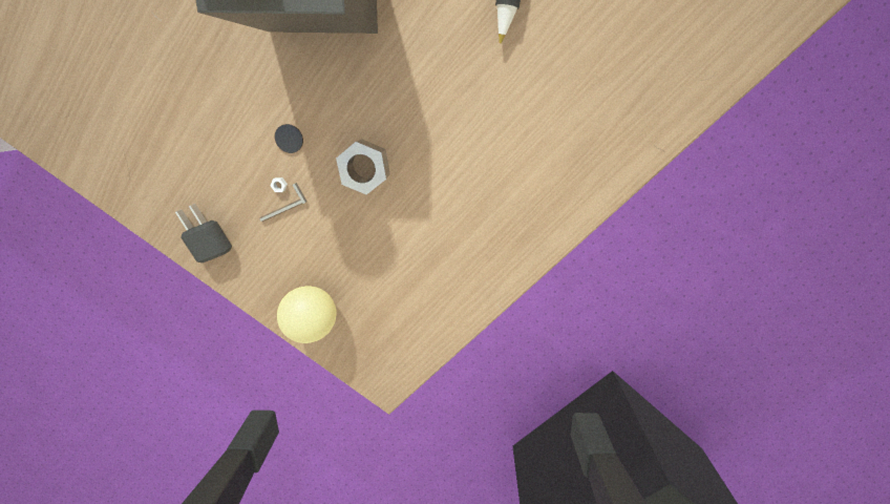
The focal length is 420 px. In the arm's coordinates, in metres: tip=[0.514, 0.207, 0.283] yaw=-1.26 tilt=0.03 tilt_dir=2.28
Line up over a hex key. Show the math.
Hex key: pixel (287, 207)
Where the gripper would land: (449, 221)
Error right in the image ≈ -0.123 m
Error up in the image ≈ 0.012 m
Image right, in the arm's axes = (cos(yaw), sin(yaw)) = (cos(-1.26), sin(-1.26)) = (0.306, -0.952)
Image up, in the arm's axes = (-sin(yaw), cos(yaw)) = (0.952, 0.306)
Move = error right × image right + error up × image up = -0.123 × (0.306, -0.952) + 0.012 × (0.952, 0.306) = (-0.026, 0.121) m
Goal = tip + move = (0.514, 0.207) + (-0.026, 0.121) = (0.488, 0.328) m
Length of the move = √((-0.026)² + 0.121²) = 0.124 m
Lined up before moving (within 0.02 m)? 0.124 ≥ 0.02, so no
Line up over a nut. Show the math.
Nut: pixel (353, 175)
Where the gripper would land: (449, 221)
Error right in the image ≈ -0.069 m
Error up in the image ≈ 0.038 m
Image right, in the arm's axes = (cos(yaw), sin(yaw)) = (cos(-1.26), sin(-1.26)) = (0.306, -0.952)
Image up, in the arm's axes = (-sin(yaw), cos(yaw)) = (0.952, 0.306)
Move = error right × image right + error up × image up = -0.069 × (0.306, -0.952) + 0.038 × (0.952, 0.306) = (0.015, 0.077) m
Goal = tip + move = (0.514, 0.207) + (0.015, 0.077) = (0.529, 0.284) m
Length of the move = √(0.015² + 0.077²) = 0.078 m
Lined up before moving (within 0.02 m)? 0.078 ≥ 0.02, so no
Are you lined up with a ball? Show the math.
Ball: pixel (306, 314)
Where the gripper would land: (449, 221)
Error right in the image ≈ -0.105 m
Error up in the image ≈ -0.060 m
Image right, in the arm's axes = (cos(yaw), sin(yaw)) = (cos(-1.26), sin(-1.26)) = (0.306, -0.952)
Image up, in the arm's axes = (-sin(yaw), cos(yaw)) = (0.952, 0.306)
Move = error right × image right + error up × image up = -0.105 × (0.306, -0.952) + (-0.060) × (0.952, 0.306) = (-0.089, 0.082) m
Goal = tip + move = (0.514, 0.207) + (-0.089, 0.082) = (0.425, 0.289) m
Length of the move = √((-0.089)² + 0.082²) = 0.121 m
Lined up (within 0.02 m)? 0.121 ≥ 0.02, so no
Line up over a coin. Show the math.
Coin: pixel (289, 139)
Where the gripper would land: (449, 221)
Error right in the image ≈ -0.115 m
Error up in the image ≈ 0.062 m
Image right, in the arm's axes = (cos(yaw), sin(yaw)) = (cos(-1.26), sin(-1.26)) = (0.306, -0.952)
Image up, in the arm's axes = (-sin(yaw), cos(yaw)) = (0.952, 0.306)
Move = error right × image right + error up × image up = -0.115 × (0.306, -0.952) + 0.062 × (0.952, 0.306) = (0.024, 0.128) m
Goal = tip + move = (0.514, 0.207) + (0.024, 0.128) = (0.538, 0.335) m
Length of the move = √(0.024² + 0.128²) = 0.130 m
Lined up before moving (within 0.02 m)? 0.130 ≥ 0.02, so no
